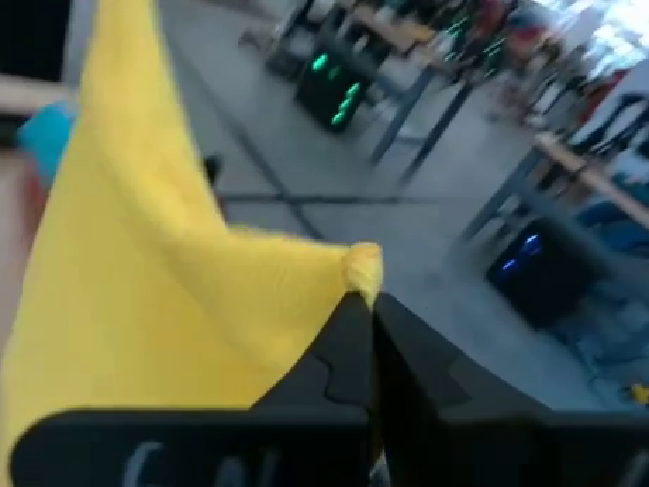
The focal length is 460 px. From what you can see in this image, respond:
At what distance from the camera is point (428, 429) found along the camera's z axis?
0.213 ft

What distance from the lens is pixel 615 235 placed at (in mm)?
2879

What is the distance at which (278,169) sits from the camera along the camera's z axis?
2734 mm

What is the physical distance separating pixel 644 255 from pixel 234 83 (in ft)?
9.738

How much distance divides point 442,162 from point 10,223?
4.080 meters

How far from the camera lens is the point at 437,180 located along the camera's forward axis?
12.820ft

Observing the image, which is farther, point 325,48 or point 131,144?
point 325,48

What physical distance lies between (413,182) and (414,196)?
0.230 meters

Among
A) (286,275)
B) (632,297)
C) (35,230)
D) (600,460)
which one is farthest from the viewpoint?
(632,297)

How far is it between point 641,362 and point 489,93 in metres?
3.044

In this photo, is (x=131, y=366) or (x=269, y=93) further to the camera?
(x=269, y=93)

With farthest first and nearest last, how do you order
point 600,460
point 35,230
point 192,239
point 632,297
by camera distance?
point 632,297 → point 35,230 → point 192,239 → point 600,460

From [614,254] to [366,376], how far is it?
3.253 meters

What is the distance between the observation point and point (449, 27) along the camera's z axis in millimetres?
3461

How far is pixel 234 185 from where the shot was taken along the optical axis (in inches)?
93.80

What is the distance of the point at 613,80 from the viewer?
4168 mm

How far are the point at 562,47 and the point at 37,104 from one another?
4958 mm

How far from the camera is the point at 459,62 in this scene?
3443mm

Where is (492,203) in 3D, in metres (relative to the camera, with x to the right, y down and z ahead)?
(1.197, -0.287, 3.280)

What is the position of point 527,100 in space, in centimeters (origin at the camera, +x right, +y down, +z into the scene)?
(206.4, -145.7, 466.6)

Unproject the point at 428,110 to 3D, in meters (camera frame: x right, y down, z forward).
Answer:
(0.970, -1.241, 4.271)

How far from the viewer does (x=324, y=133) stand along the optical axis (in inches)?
137.21

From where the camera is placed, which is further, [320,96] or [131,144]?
[320,96]
